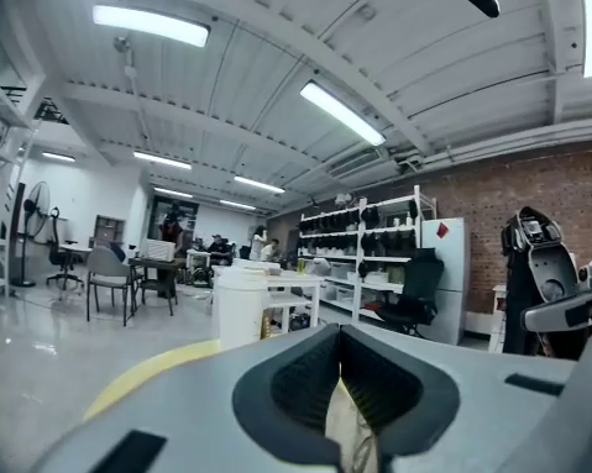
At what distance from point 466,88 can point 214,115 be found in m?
3.35

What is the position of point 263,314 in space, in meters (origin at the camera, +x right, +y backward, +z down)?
(-0.065, -0.352, 0.150)

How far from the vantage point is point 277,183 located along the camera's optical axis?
16.168 ft

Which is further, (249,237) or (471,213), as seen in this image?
(249,237)

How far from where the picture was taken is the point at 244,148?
342.8 cm

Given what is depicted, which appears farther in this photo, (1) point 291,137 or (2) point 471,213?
(1) point 291,137

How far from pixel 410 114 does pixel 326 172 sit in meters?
1.97

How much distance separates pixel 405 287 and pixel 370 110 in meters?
2.25

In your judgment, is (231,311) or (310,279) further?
(310,279)

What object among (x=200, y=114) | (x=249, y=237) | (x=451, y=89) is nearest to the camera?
(x=451, y=89)

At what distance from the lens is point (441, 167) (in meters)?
2.15

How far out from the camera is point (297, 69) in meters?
1.62

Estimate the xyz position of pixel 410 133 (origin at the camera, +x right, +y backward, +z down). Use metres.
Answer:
(1.512, -2.034, -1.431)

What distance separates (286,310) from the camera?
184.2 cm

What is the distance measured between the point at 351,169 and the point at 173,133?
3.36m

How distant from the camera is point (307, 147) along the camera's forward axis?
124.40 inches

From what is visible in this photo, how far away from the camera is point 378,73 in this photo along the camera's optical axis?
1.43 meters

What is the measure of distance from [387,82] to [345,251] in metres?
2.51

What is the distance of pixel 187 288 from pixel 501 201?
5.44 metres

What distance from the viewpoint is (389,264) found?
252.6cm

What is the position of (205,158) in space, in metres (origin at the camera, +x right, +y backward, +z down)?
(-2.057, -3.943, -1.702)

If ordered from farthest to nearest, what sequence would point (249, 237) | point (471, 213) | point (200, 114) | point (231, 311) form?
point (249, 237) → point (200, 114) → point (471, 213) → point (231, 311)

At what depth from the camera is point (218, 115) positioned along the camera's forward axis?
2.53m
